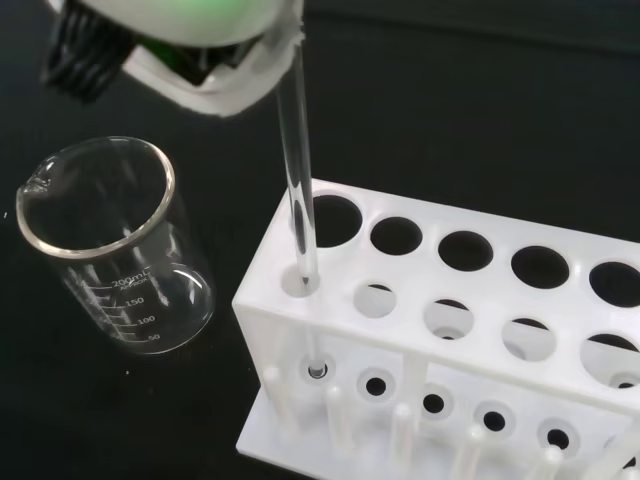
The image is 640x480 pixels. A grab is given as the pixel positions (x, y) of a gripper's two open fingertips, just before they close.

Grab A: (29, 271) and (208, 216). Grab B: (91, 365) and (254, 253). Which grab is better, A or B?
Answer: A

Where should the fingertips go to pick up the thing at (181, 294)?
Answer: [[25, 279], [204, 188]]

